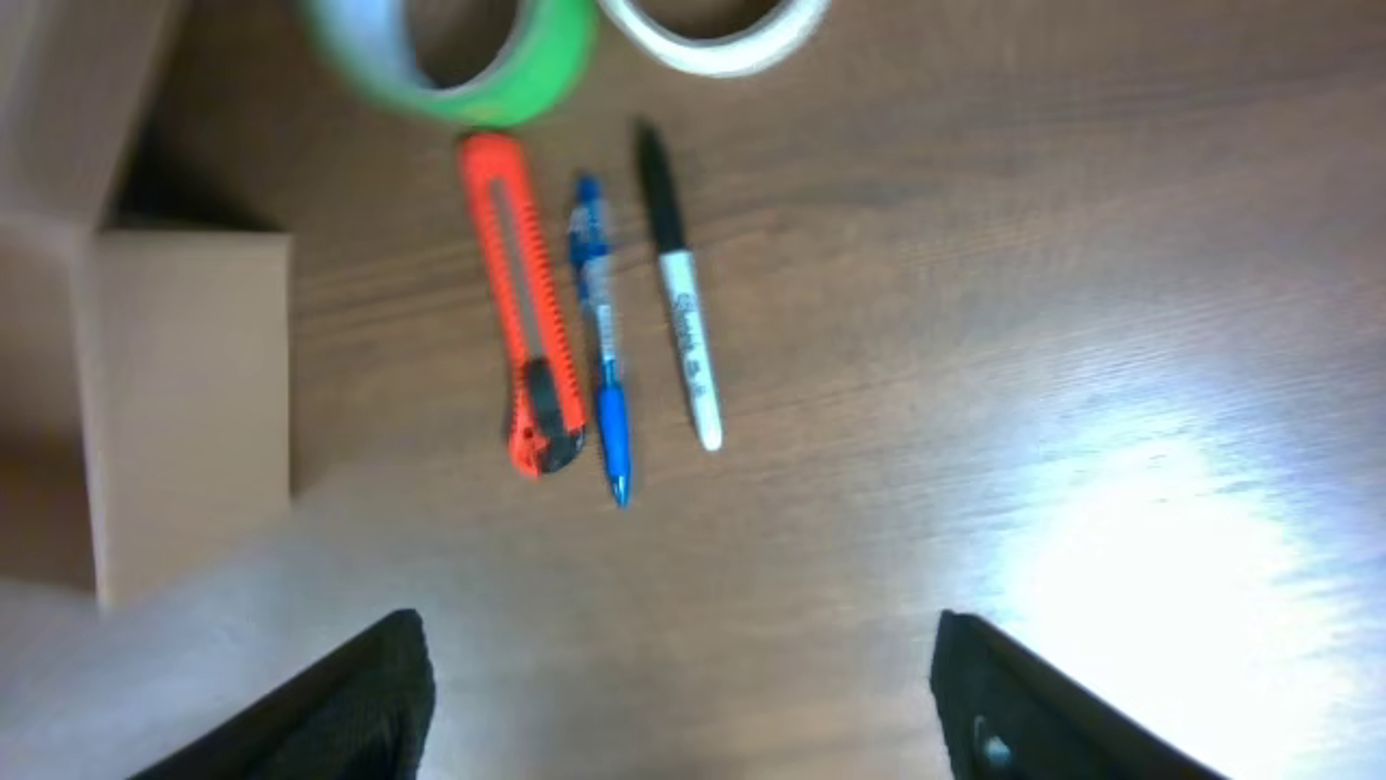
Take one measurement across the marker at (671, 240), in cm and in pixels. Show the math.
Physical size ≈ 14.2 cm
Opposite edges: (646, 123), (716, 449)
Size in pixels = √((716 − 646)² + (449 − 123)²) = 333 px
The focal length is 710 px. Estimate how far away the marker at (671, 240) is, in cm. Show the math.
Distance = focal length × physical size ÷ size in pixels = 710 × 14.2 ÷ 333 = 30.3 cm
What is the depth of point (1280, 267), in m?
0.277
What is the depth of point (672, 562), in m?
0.335
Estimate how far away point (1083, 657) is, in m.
0.323
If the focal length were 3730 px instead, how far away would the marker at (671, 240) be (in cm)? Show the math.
Distance = focal length × physical size ÷ size in pixels = 3730 × 14.2 ÷ 333 = 159.1 cm
